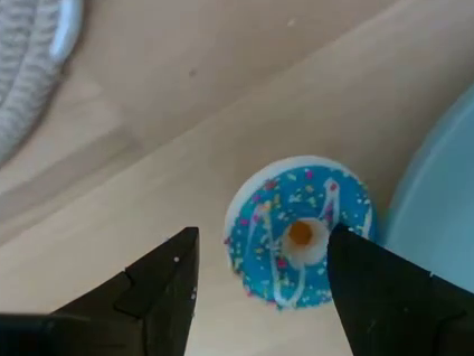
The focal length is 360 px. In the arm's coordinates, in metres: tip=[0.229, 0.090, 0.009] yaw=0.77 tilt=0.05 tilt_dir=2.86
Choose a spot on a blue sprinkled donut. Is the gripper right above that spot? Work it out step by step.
Blue sprinkled donut: at (302, 233)
Spot straight below the gripper: (252, 243)
Offset right in the image ≈ 0.014 m
Offset up in the image ≈ 0.006 m
Image right, in the arm's axes = (cos(yaw), sin(yaw)) = (cos(0.77), sin(0.77)) = (0.718, 0.696)
Image up, in the arm's axes = (-sin(yaw), cos(yaw)) = (-0.696, 0.718)
Move = offset right × image right + offset up × image up = 0.014 × (0.718, 0.696) + 0.006 × (-0.696, 0.718) = (0.006, 0.014) m
Target = tip + move = (0.229, 0.090) + (0.006, 0.014) = (0.235, 0.104) m
Distance to move = √(0.006² + 0.014²) = 0.015 m
Lined up (within 0.02 m)? 0.015 < 0.02, so yes
